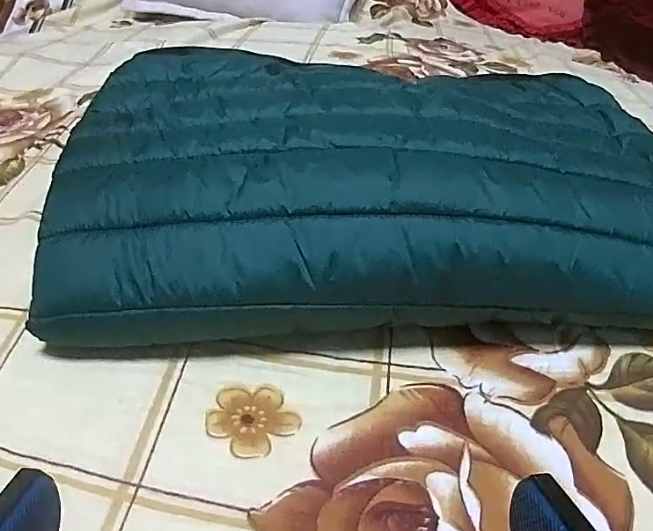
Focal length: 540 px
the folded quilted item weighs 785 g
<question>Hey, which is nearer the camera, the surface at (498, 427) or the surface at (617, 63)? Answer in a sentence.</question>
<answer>Comparing the surface at (498, 427) with the surface at (617, 63), the nearer to the camera is the surface at (498, 427).</answer>
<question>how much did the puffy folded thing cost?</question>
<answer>can't tell from the photo</answer>
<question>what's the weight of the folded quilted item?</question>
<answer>785 g</answer>
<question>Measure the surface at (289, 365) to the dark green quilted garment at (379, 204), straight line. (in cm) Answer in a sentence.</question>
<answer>As the crow flies, the surface at (289, 365) to the dark green quilted garment at (379, 204) is 9.8 cm.</answer>
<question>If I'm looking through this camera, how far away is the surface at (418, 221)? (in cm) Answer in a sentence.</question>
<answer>Judging by eye, the surface at (418, 221) is 26.7 cm from the camera.</answer>
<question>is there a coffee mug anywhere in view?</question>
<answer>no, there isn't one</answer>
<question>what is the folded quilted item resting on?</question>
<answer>it's lying on top of a flower-patterned bedspread.</answer>
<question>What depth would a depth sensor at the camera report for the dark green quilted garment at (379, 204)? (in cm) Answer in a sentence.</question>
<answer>The distance from the camera to the dark green quilted garment at (379, 204) is 26.9 cm.</answer>
